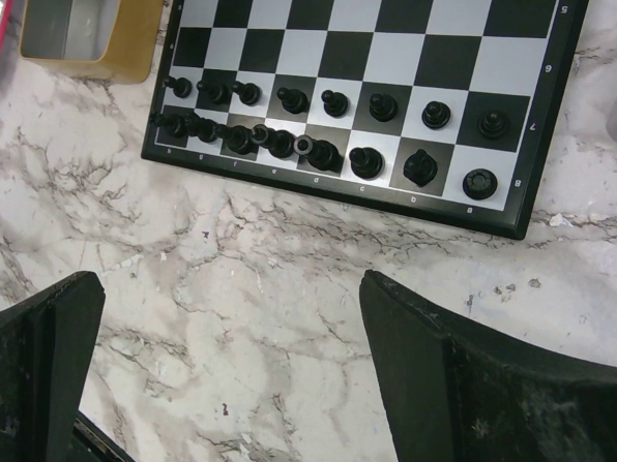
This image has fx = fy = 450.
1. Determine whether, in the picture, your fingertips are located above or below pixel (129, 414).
above
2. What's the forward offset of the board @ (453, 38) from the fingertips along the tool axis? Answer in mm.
roughly 171 mm
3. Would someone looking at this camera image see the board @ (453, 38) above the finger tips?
yes
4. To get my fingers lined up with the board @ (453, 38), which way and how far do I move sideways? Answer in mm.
129 mm to the right
